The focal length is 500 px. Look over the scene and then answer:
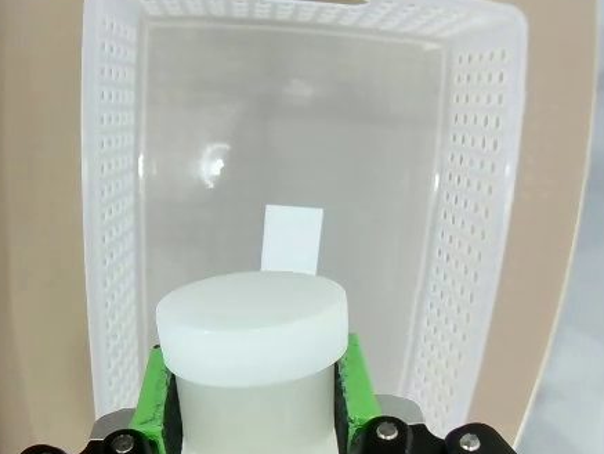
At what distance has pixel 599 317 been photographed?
0.983m

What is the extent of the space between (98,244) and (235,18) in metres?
0.153

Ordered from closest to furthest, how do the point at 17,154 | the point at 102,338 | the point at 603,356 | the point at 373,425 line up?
the point at 373,425 < the point at 102,338 < the point at 17,154 < the point at 603,356

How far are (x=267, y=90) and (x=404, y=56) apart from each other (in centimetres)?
8.7

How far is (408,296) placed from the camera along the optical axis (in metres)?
0.335

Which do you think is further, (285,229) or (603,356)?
(603,356)

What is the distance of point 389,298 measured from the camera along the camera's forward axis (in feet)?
1.094

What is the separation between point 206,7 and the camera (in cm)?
25.4

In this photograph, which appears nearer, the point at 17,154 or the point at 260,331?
the point at 260,331

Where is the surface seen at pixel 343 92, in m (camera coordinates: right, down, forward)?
(0.026, -0.082, 0.297)

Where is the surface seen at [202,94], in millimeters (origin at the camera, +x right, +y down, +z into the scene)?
(-58, -79, 287)

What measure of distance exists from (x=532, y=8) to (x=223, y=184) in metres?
0.243

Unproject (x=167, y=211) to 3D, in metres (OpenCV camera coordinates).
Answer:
(-0.082, -0.010, 0.300)

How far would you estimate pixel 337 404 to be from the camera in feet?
0.424

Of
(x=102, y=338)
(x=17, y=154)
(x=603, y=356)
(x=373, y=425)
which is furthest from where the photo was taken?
(x=603, y=356)

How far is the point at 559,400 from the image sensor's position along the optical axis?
43.02 inches

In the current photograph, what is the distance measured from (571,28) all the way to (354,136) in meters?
0.185

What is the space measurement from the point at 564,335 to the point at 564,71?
97.3cm

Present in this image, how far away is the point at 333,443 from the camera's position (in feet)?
0.441

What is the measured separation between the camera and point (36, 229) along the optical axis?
293 millimetres

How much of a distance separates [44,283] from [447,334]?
26.3cm

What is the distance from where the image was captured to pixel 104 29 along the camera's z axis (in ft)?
0.696

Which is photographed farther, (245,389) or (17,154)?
(17,154)
